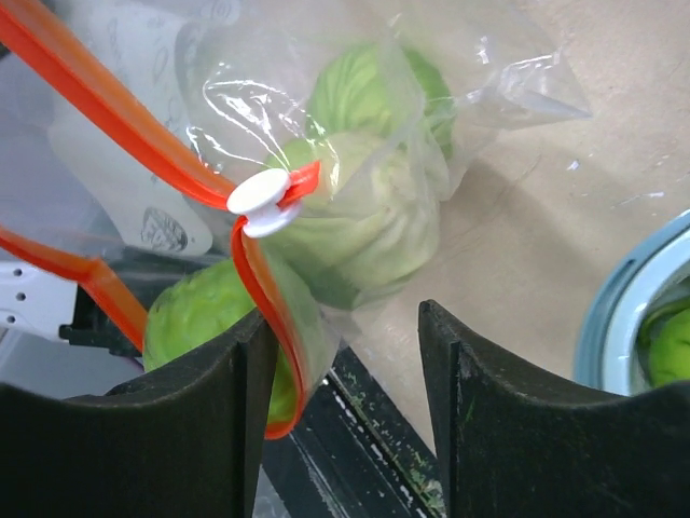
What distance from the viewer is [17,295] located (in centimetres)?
30.4

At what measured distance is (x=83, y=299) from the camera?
311mm

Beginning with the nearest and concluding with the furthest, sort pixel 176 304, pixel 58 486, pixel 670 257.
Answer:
pixel 58 486
pixel 670 257
pixel 176 304

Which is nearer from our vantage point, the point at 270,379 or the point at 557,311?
the point at 270,379

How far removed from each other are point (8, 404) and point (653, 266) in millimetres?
156

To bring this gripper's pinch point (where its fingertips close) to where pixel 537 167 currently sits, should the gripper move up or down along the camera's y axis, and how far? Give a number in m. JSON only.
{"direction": "up", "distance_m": 0.087}

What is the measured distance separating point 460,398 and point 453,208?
0.260 metres

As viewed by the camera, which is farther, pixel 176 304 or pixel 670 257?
pixel 176 304

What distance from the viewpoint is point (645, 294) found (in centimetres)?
13.0

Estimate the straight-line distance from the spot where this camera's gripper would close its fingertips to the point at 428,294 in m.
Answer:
0.204

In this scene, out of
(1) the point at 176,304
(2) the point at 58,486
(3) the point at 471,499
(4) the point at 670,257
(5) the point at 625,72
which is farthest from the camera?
(5) the point at 625,72

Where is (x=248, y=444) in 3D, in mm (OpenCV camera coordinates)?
(-26, 46, 107)

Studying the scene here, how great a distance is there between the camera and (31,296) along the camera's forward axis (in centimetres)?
30.5

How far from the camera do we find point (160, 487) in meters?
0.064

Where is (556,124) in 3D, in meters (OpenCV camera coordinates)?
(0.149, -0.102, 0.306)

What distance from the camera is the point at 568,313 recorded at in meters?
0.292

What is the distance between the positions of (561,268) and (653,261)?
175 mm

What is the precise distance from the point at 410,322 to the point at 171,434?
0.297 meters

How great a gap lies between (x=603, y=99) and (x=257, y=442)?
0.316 meters

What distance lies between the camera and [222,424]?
0.283 feet

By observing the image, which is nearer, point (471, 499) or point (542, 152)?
point (471, 499)

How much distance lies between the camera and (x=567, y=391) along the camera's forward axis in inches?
2.78

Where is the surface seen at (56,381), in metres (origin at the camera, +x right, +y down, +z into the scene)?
(-0.416, 0.164, 0.589)

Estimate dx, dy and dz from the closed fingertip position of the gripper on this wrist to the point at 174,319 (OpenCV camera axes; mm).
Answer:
(-65, 5, 6)

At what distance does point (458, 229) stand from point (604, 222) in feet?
0.330

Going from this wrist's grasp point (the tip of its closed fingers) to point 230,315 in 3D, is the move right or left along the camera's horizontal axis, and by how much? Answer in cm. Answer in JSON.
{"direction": "left", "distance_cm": 4.2}

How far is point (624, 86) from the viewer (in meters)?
0.288
